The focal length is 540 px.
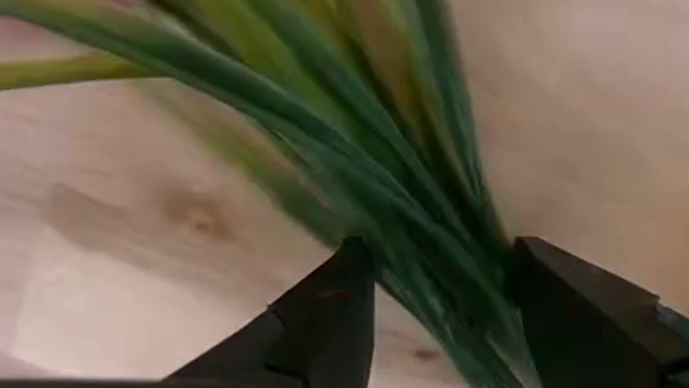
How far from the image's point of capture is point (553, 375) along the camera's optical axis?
0.084 meters

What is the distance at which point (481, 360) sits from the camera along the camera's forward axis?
0.373 feet

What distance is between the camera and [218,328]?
0.126 m

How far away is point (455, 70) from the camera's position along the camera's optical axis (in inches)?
3.76

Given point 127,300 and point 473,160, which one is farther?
point 127,300

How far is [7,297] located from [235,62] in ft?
0.264

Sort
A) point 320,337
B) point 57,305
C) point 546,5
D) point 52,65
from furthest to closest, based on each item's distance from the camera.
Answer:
point 57,305 > point 52,65 > point 546,5 > point 320,337

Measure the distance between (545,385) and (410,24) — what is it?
6.6cm

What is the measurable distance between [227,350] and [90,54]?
0.234 ft

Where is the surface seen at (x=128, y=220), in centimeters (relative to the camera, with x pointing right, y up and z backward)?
(-4.5, -0.5, -11.9)

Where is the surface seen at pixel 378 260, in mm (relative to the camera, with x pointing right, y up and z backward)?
(7, -13, -110)

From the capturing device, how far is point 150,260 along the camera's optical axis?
0.400 ft

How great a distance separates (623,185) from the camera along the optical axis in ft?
0.322

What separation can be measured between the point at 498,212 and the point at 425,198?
0.048 ft

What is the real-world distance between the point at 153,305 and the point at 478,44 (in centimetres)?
9.0

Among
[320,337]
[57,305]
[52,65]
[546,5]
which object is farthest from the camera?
[57,305]

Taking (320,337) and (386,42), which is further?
(386,42)

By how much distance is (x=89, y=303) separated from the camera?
0.129 m

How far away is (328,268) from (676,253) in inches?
2.74

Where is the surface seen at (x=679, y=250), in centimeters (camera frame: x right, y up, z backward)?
(6.6, -1.1, -10.1)

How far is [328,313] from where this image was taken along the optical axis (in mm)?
71

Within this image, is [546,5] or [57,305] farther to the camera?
[57,305]

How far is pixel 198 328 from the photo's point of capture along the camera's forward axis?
12.7 cm
